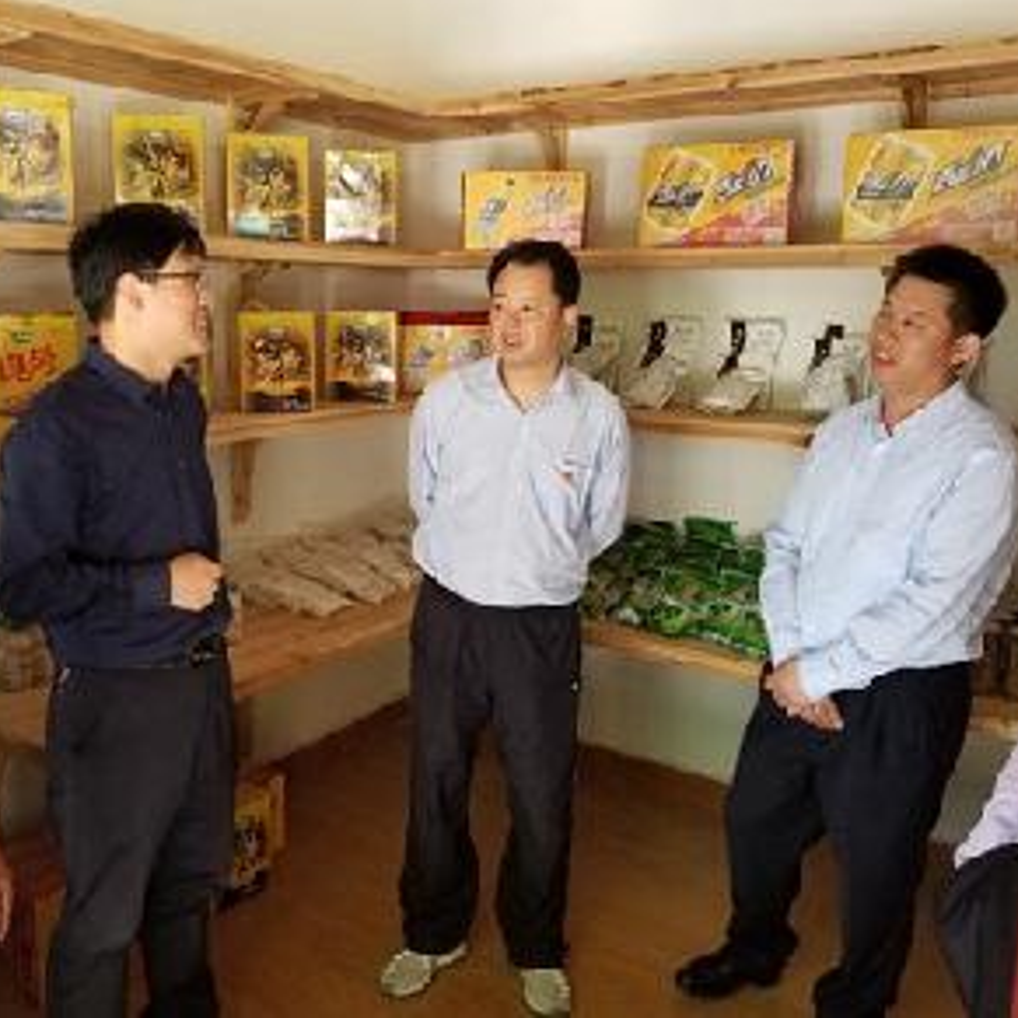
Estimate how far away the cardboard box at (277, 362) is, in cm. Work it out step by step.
Endpoints: (275, 310), (275, 413)
Physical span ≈ 30.5 cm
Span in pixels = 413 − 310 = 103 px
Focal length ≈ 1050 px
Depth = focal length × physical span ÷ span in pixels = 1050 × 30.5 ÷ 103 = 310.9 cm
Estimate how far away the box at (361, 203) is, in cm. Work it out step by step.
Endpoints: (361, 149), (361, 244)
Physical span ≈ 30.0 cm
Span in pixels = 244 − 149 = 95 px
Depth = focal length × physical span ÷ span in pixels = 1050 × 30.0 ÷ 95 = 331.6 cm
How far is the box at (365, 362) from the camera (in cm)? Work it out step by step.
Endpoints: (360, 309), (360, 402)
Physical span ≈ 30.2 cm
Span in pixels = 402 − 309 = 93 px
Depth = focal length × physical span ÷ span in pixels = 1050 × 30.2 ÷ 93 = 341.0 cm
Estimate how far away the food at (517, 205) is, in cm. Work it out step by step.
Endpoints: (460, 210), (586, 210)
Physical span ≈ 41.0 cm
Span in pixels = 586 − 460 = 126 px
Depth = focal length × physical span ÷ span in pixels = 1050 × 41.0 ÷ 126 = 341.7 cm
